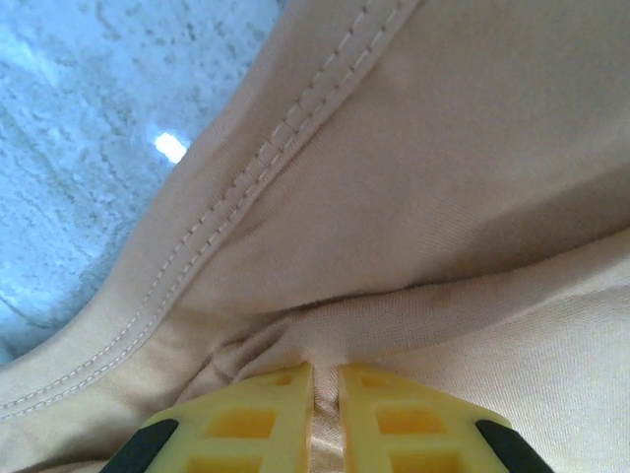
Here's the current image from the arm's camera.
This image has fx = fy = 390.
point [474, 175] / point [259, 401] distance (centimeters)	5.5
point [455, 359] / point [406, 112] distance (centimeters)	5.6
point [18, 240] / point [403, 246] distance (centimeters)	7.6
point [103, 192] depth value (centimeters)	6.9
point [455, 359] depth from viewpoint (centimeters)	8.7
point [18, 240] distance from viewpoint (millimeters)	76
